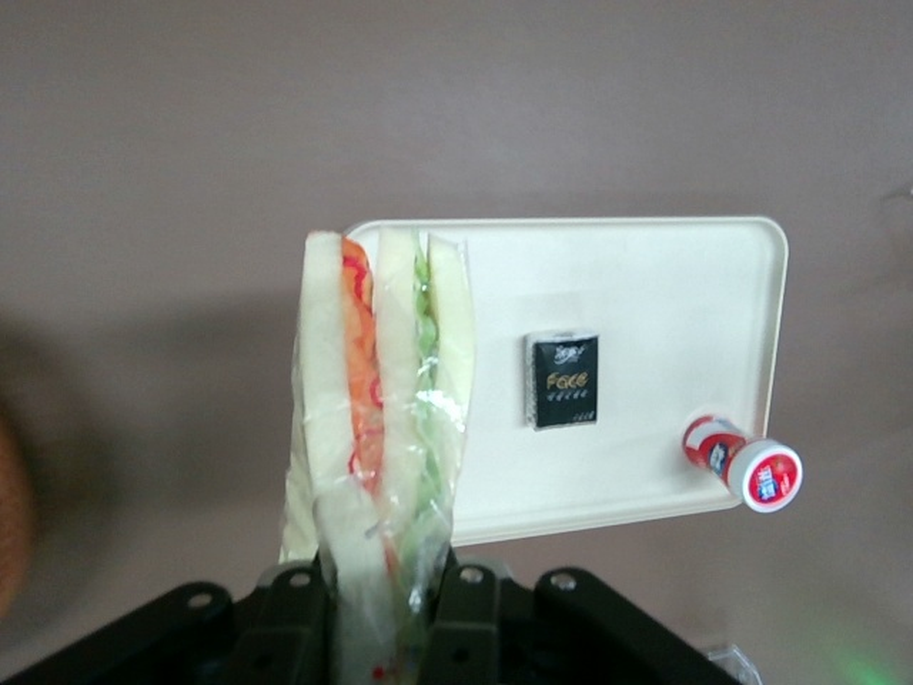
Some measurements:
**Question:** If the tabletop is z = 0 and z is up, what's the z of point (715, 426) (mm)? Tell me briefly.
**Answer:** Its height is 20 millimeters.

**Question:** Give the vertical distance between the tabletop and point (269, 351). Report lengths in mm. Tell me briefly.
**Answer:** It's 0 millimeters up.

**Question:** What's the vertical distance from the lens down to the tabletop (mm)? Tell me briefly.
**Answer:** It's 417 millimeters up.

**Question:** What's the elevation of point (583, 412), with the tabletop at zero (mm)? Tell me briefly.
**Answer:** It's 19 millimeters up.

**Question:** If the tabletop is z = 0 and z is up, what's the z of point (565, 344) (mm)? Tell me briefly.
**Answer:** It's 17 millimeters up.

